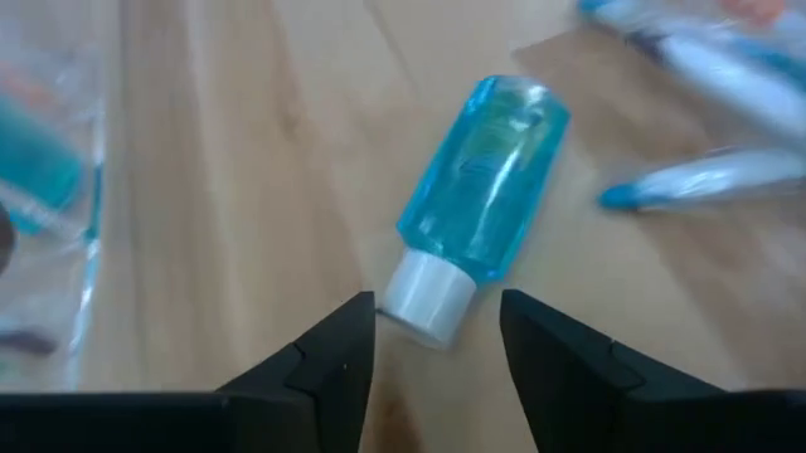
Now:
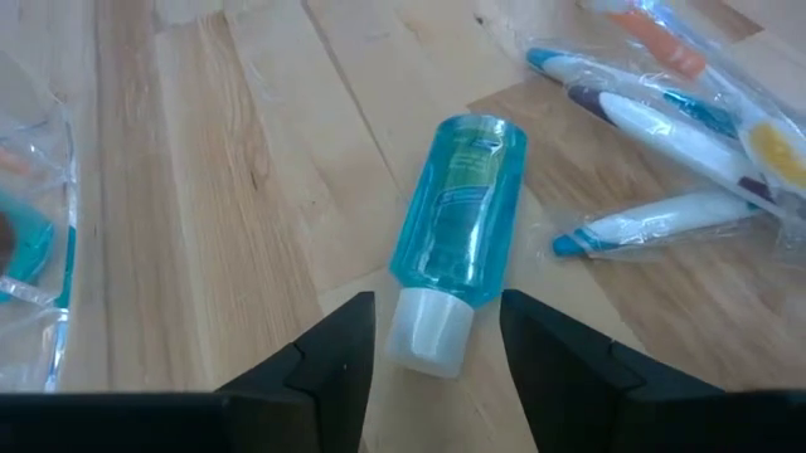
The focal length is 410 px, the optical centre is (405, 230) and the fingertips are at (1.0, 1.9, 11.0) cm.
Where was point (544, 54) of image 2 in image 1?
[597, 1]
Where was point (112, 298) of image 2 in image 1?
[141, 235]
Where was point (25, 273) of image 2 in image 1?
[55, 203]
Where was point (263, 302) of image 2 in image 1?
[295, 244]
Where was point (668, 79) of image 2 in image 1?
[737, 25]
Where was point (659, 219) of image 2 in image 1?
[718, 174]
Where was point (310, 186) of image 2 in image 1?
[343, 131]
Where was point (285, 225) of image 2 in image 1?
[317, 170]
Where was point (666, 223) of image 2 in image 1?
[726, 178]
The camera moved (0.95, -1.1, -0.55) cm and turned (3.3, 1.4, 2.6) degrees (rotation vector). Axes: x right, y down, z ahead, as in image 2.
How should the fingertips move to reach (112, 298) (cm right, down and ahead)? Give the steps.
In image 1: (141, 235)
Lens distortion: small
With the camera's turn undone = (141, 235) rotated by (-3.3, -1.4, -2.6) degrees = (127, 271)
Disparity in y = 271 - 298 = -27 px
Pixels from centre = 271 - 230 = 41 px
Depth = (focal length * move down - pixels from centre * move ahead) / disparity = (410 * (-1.1) - 41 * (-0.55)) / (-27) = (-451 - (-22.55)) / (-27) = -428.45 / (-27) = 15.9 cm
Right of the camera ≈ -11.5 cm
Down from the camera ≈ 2.7 cm
Offset = (right, down, depth) - fingertips = (-11.5, 2.7, 15.9) - (1.0, 1.9, 11.0) = (-12.5, 0.8, 4.9) cm
Between the fingers? no
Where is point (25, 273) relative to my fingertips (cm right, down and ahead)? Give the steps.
In image 1: (55, 203)
Lens distortion: small
With the camera's turn undone = (55, 203) rotated by (-3.3, -1.4, -2.6) degrees = (37, 243)
Disparity in y = 243 - 273 = -30 px
Pixels from centre = 243 - 230 = 13 px
Depth = (focal length * move down - pixels from centre * move ahead) / disparity = (410 * (-1.1) - 13 * (-0.55)) / (-30) = (-451 - (-7.15)) / (-30) = -443.85 / (-30) = 14.8 cm
Right of the camera ≈ -13.9 cm
Down from the camera ≈ 1.6 cm
Offset = (right, down, depth) - fingertips = (-13.9, 1.6, 14.8) - (1.0, 1.9, 11.0) = (-14.9, -0.3, 3.8) cm
Between the fingers? no
